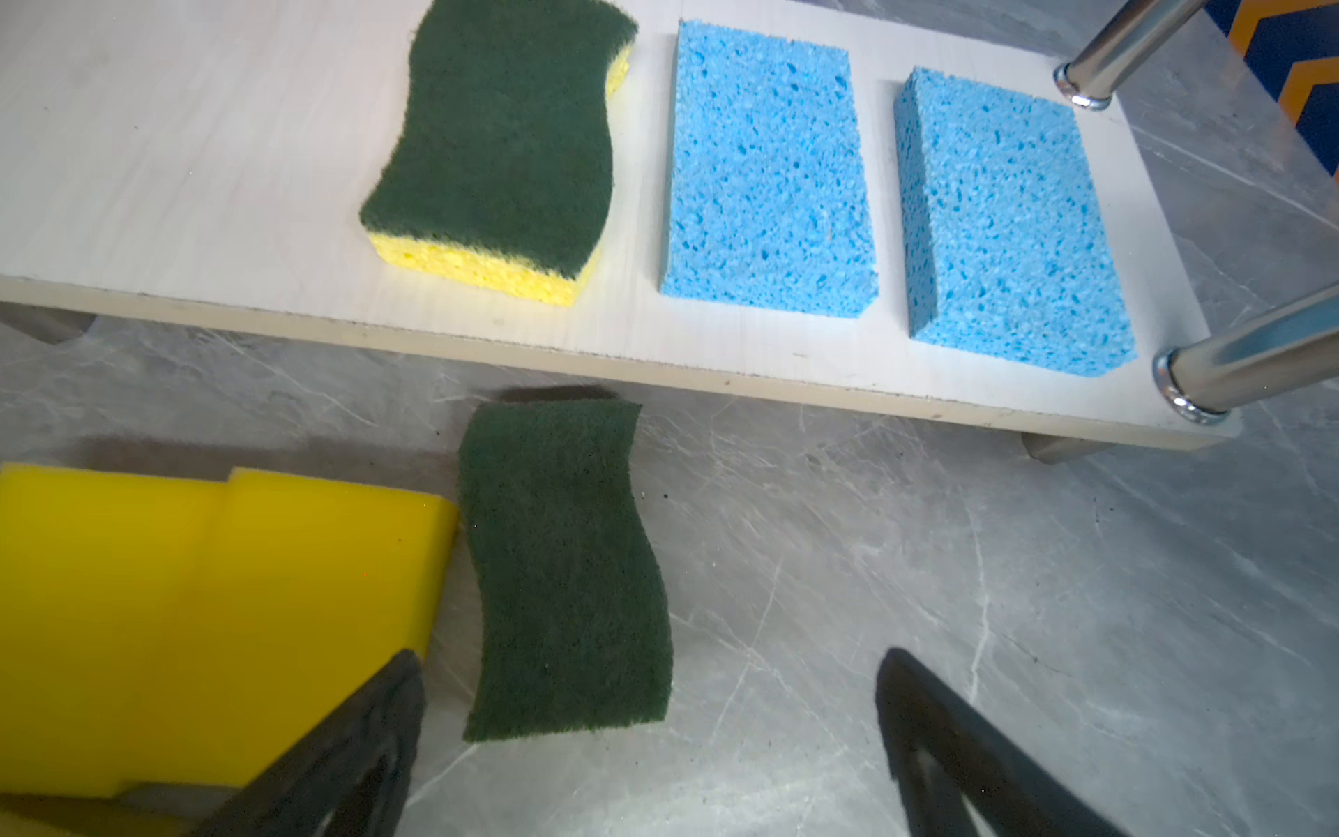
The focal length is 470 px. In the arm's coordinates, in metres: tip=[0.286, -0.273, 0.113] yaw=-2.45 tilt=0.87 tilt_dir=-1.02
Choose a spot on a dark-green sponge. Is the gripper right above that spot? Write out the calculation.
Dark-green sponge: at (579, 652)
Where the gripper would land: (613, 655)
Error right in the picture ~ -0.012 m
Error up in the picture ~ 0.001 m
Picture right, in the arm's axes = (cos(yaw), sin(yaw)) = (cos(-2.45), sin(-2.45)) = (-0.770, -0.638)
Picture up, in the arm's axes = (-sin(yaw), cos(yaw)) = (0.638, -0.770)
Move = error right * picture right + error up * picture up = -0.012 * (-0.770, -0.638) + 0.001 * (0.638, -0.770) = (0.010, 0.007) m
New position = tip + move = (0.286, -0.273) + (0.010, 0.007) = (0.296, -0.266) m
Distance to move = sqrt(0.010**2 + 0.007**2) = 0.012 m
Lined up (within 0.02 m)? 0.012 < 0.02, so yes
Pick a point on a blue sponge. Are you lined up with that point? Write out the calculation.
Blue sponge: at (1011, 271)
Where the gripper would land: (613, 655)
Error right in the picture ~ 0.136 m
Error up in the picture ~ 0.121 m
Picture right, in the arm's axes = (cos(yaw), sin(yaw)) = (cos(-2.45), sin(-2.45)) = (-0.770, -0.638)
Picture up, in the arm's axes = (-sin(yaw), cos(yaw)) = (0.638, -0.770)
Move = error right * picture right + error up * picture up = 0.136 * (-0.770, -0.638) + 0.121 * (0.638, -0.770) = (-0.028, -0.180) m
New position = tip + move = (0.286, -0.273) + (-0.028, -0.180) = (0.258, -0.453) m
Distance to move = sqrt((-0.028)**2 + (-0.180)**2) = 0.182 m
Lined up (within 0.02 m)? 0.182 >= 0.02, so no
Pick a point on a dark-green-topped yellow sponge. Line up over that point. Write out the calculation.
Dark-green-topped yellow sponge: at (485, 207)
Where the gripper would land: (613, 655)
Error right in the picture ~ -0.049 m
Error up in the picture ~ 0.117 m
Picture right, in the arm's axes = (cos(yaw), sin(yaw)) = (cos(-2.45), sin(-2.45)) = (-0.770, -0.638)
Picture up, in the arm's axes = (-sin(yaw), cos(yaw)) = (0.638, -0.770)
Move = error right * picture right + error up * picture up = -0.049 * (-0.770, -0.638) + 0.117 * (0.638, -0.770) = (0.112, -0.059) m
New position = tip + move = (0.286, -0.273) + (0.112, -0.059) = (0.398, -0.332) m
Distance to move = sqrt(0.112**2 + (-0.059)**2) = 0.127 m
Lined up before the move (within 0.02 m)? 0.127 >= 0.02, so no
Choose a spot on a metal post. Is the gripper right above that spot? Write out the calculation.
Metal post: at (1123, 54)
Where the gripper would land: (613, 655)
Error right in the picture ~ 0.228 m
Error up in the picture ~ 0.241 m
Picture right, in the arm's axes = (cos(yaw), sin(yaw)) = (cos(-2.45), sin(-2.45)) = (-0.770, -0.638)
Picture up, in the arm's axes = (-sin(yaw), cos(yaw)) = (0.638, -0.770)
Move = error right * picture right + error up * picture up = 0.228 * (-0.770, -0.638) + 0.241 * (0.638, -0.770) = (-0.022, -0.331) m
New position = tip + move = (0.286, -0.273) + (-0.022, -0.331) = (0.264, -0.604) m
Distance to move = sqrt((-0.022)**2 + (-0.331)**2) = 0.332 m
Lined up (within 0.02 m)? 0.332 >= 0.02, so no
